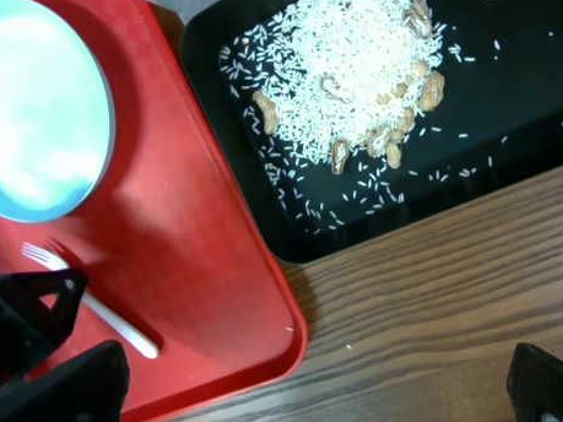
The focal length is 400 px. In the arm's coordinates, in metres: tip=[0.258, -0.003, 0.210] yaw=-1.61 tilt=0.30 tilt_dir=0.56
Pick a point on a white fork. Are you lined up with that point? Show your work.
White fork: at (33, 253)
Going straight down, the gripper lands at: (368, 210)
Gap right in the picture: about -0.319 m
Gap up in the picture: about -0.053 m
Picture right, in the arm's axes = (cos(yaw), sin(yaw)) = (cos(-1.61), sin(-1.61)) = (-0.039, -0.999)
Picture up, in the arm's axes = (-sin(yaw), cos(yaw)) = (0.999, -0.039)
Move = gap right * picture right + gap up * picture up = -0.319 * (-0.039, -0.999) + (-0.053) * (0.999, -0.039) = (-0.041, 0.321) m
New position = tip + move = (0.258, -0.003) + (-0.041, 0.321) = (0.217, 0.318) m
Length of the move = sqrt((-0.041)^2 + 0.321^2) = 0.324 m
Lined up (within 0.02 m)? 0.324 >= 0.02, so no
